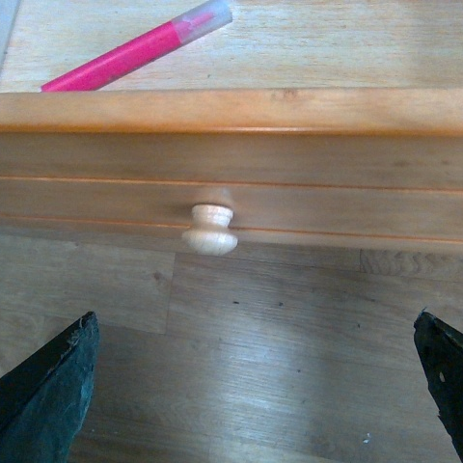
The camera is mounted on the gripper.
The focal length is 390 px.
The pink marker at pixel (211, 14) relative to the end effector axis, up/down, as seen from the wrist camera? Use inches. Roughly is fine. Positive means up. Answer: 3
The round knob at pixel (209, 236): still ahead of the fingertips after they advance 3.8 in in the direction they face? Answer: No.
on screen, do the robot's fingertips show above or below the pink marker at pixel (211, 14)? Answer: Below.
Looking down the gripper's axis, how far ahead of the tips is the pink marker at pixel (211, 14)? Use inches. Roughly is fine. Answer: 8
